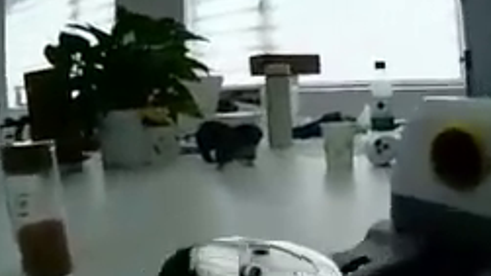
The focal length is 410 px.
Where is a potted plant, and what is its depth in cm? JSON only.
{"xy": [128, 73], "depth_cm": 86.7}
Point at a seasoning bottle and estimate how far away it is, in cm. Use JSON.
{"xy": [32, 177], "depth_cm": 31.3}
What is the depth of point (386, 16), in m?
2.112
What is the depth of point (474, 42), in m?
1.688
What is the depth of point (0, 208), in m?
0.565
